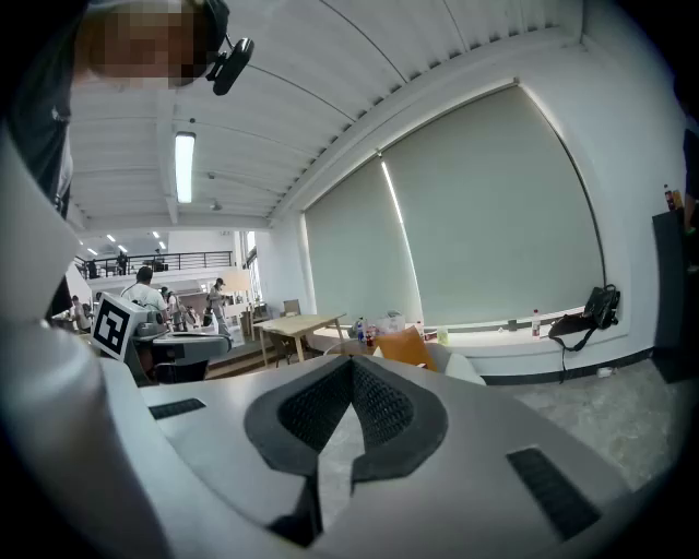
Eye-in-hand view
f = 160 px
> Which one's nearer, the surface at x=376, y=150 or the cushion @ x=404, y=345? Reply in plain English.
It's the cushion @ x=404, y=345.
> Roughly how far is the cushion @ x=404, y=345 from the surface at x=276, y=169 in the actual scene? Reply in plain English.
Somewhere around 2.69 metres.
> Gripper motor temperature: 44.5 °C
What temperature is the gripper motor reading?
The gripper motor is reading 44.5 °C.
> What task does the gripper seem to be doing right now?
No clear task is visible, as the gripper isn't holding anything and is simply facing into the room.
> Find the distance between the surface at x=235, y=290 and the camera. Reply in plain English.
Roughly 4.06 metres.
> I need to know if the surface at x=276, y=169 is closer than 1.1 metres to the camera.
No.
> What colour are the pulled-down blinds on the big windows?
The blinds are a greyish green.
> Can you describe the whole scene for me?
This is a wide fisheye view of a bright, white-walled indoor space with large covered windows, a wooden table and various items along the window ledge. Several people are in the background on the left, near a railed upper level, and someone is close to the camera at the top left. A gripper with dark textured fingers fills the lower part of the view.
